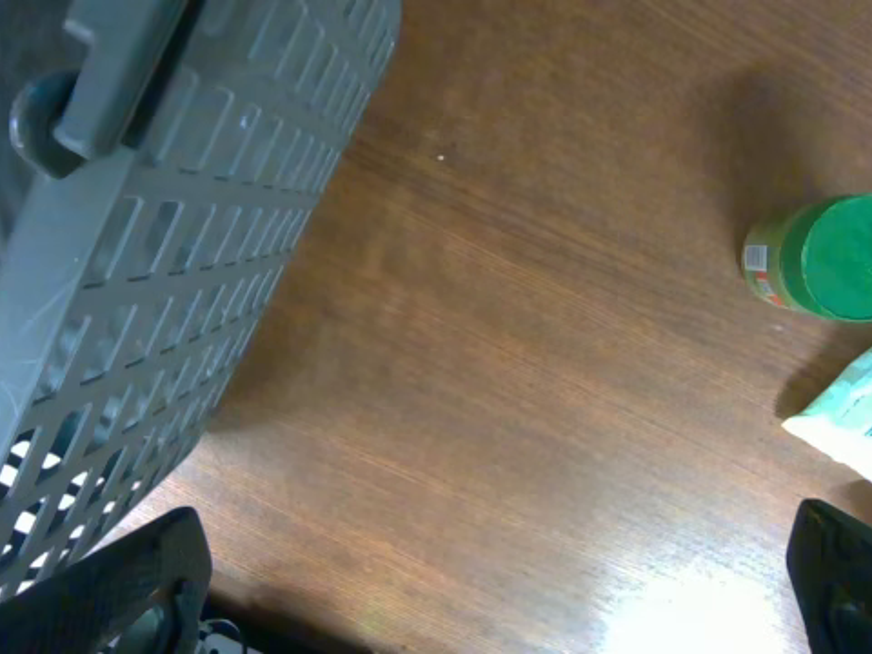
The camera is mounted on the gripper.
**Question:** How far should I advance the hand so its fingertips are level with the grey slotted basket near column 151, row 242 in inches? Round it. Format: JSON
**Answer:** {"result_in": 4}

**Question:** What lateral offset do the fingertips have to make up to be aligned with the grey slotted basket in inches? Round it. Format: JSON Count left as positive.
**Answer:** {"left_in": 4}

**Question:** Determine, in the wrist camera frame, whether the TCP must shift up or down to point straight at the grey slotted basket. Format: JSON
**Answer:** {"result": "up"}

